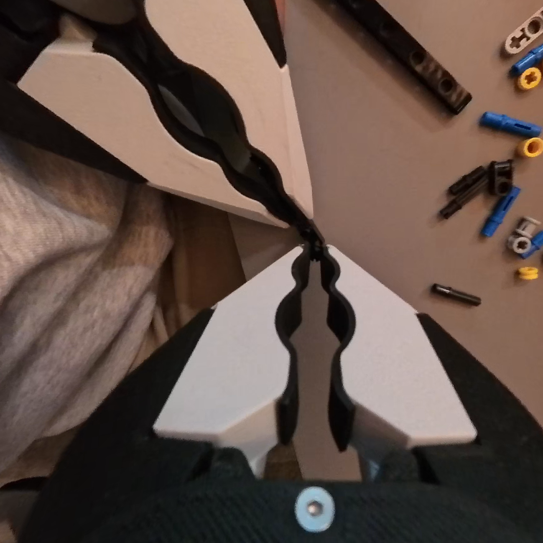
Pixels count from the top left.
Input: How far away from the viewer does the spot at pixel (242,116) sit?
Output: around 115 millimeters
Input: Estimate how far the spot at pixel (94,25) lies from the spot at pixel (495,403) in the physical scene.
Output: around 155 millimeters
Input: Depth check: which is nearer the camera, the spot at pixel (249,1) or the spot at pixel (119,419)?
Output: the spot at pixel (119,419)
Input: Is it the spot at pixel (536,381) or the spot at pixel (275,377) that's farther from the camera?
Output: the spot at pixel (536,381)
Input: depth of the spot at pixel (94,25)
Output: around 117 millimeters
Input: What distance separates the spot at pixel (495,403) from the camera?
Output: around 63 millimeters
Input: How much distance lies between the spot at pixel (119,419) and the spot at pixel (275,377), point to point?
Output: around 31 millimeters
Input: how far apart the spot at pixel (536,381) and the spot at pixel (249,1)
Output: around 207 millimeters
